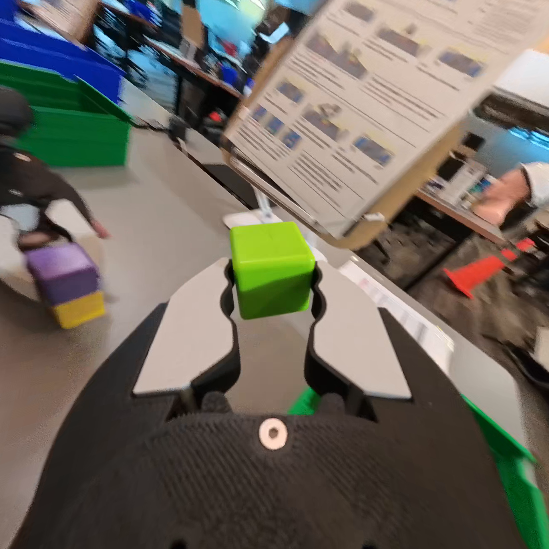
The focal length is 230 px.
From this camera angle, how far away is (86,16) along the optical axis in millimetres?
790

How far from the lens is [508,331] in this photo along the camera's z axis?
2253 millimetres

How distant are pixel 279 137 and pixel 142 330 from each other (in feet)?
1.27

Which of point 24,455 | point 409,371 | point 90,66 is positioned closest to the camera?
point 409,371

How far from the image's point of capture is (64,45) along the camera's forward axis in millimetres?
724

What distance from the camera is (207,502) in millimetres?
41

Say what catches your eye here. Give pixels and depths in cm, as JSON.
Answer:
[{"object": "orange cone", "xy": [475, 273], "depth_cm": 237.0}, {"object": "yellow cube", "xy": [78, 309], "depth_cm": 24.6}, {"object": "lime green cube", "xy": [272, 267], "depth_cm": 11.3}, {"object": "purple cube", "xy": [62, 273], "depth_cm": 21.1}, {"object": "poster board", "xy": [371, 104], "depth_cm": 32.7}]

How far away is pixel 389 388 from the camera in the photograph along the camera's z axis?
6.4 cm

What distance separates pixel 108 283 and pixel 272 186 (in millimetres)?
284

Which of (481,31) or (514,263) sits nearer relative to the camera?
(481,31)

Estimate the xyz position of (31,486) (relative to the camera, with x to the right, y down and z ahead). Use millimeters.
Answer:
(-184, 160, 174)

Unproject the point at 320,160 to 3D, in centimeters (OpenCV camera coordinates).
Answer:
(7.0, -17.3, 35.0)

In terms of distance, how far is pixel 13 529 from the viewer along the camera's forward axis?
0.522 ft

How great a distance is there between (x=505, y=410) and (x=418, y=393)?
1.877ft

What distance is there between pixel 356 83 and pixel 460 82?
130 mm

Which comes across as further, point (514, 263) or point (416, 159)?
point (514, 263)

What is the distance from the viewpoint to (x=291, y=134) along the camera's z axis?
0.37m

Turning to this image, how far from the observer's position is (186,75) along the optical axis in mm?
2335
